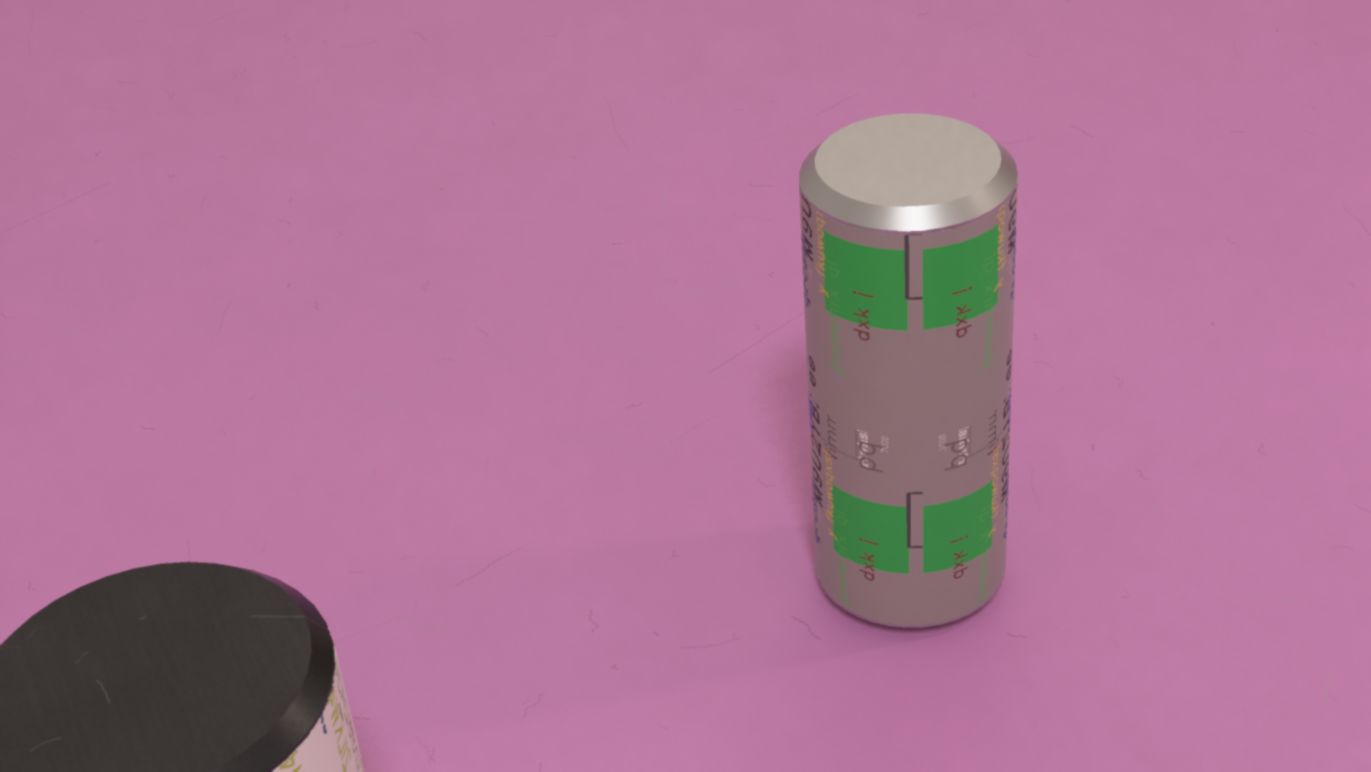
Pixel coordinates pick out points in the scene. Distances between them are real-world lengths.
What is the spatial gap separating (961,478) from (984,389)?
26 millimetres

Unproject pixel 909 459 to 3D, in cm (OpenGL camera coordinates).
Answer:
(5.7, -1.9, -51.3)

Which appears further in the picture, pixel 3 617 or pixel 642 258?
pixel 642 258

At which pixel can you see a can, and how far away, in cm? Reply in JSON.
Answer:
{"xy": [909, 363], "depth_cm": 49.6}

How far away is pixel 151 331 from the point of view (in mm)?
698

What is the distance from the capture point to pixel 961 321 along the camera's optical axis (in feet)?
1.611

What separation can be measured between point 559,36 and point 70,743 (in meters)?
0.524

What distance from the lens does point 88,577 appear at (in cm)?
59.5

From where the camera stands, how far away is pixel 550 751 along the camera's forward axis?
1.724 feet

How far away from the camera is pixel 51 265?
0.738 meters

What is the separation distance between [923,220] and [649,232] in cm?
26.3

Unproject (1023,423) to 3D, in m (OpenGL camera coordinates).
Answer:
(0.104, -0.012, -0.622)

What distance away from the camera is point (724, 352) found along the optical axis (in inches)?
26.15

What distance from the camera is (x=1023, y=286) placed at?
0.683m

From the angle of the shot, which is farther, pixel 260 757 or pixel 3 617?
pixel 3 617

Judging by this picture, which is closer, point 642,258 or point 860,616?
point 860,616

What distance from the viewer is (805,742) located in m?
0.522

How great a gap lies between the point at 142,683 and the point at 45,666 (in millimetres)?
22
